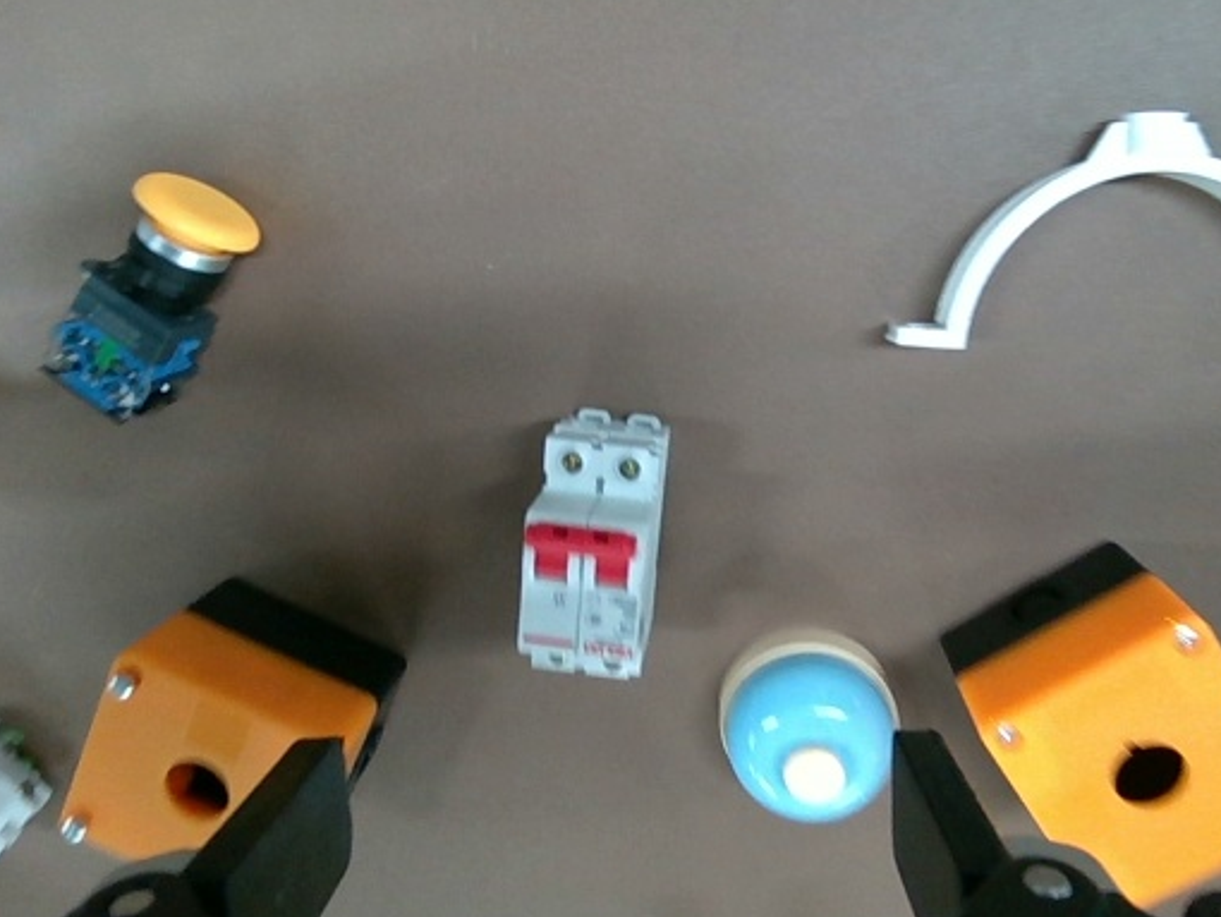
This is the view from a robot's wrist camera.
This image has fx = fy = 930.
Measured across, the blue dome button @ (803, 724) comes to 61 mm.
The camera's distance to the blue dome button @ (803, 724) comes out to 302 mm.
